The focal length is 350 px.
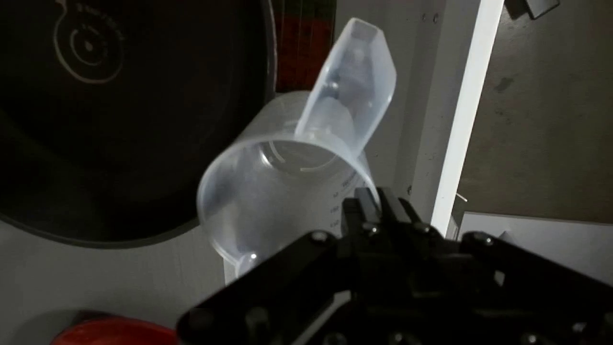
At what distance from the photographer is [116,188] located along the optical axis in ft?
1.026

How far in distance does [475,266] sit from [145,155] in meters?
0.281

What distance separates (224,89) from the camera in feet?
0.880

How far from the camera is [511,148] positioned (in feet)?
4.084

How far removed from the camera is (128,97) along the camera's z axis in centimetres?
28.4

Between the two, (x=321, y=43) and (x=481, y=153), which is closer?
(x=321, y=43)

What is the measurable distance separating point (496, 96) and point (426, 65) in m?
0.988

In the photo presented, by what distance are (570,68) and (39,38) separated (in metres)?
1.372

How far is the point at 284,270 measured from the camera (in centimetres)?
10.3

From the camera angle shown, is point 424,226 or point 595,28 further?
point 595,28

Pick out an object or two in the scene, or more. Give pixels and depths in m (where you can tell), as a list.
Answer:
- clear jar (287, 201)
- dark frying pan (157, 143): 0.298 m
- open drawer (470, 96): 0.294 m

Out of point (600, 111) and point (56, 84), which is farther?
point (600, 111)

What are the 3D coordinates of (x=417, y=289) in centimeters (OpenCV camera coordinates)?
(2.9, 3.1, 9.3)

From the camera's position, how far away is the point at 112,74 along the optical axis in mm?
278

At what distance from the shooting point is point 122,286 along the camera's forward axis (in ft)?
1.249

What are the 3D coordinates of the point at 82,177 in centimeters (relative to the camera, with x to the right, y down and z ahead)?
(-20.1, 0.3, 31.5)

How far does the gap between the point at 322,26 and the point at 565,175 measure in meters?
1.235

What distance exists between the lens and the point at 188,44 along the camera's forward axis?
25.9cm
